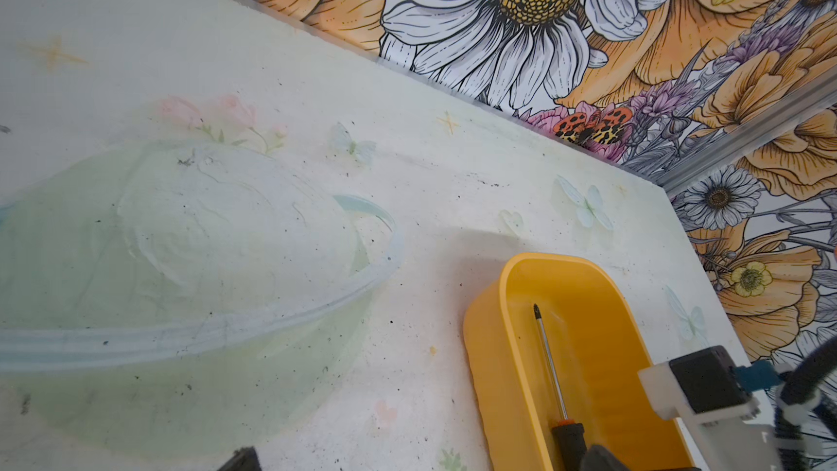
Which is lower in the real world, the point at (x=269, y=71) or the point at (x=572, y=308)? the point at (x=269, y=71)
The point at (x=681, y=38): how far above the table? around 17.1 centimetres
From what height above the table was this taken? around 22.0 centimetres
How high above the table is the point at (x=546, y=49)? around 8.0 centimetres
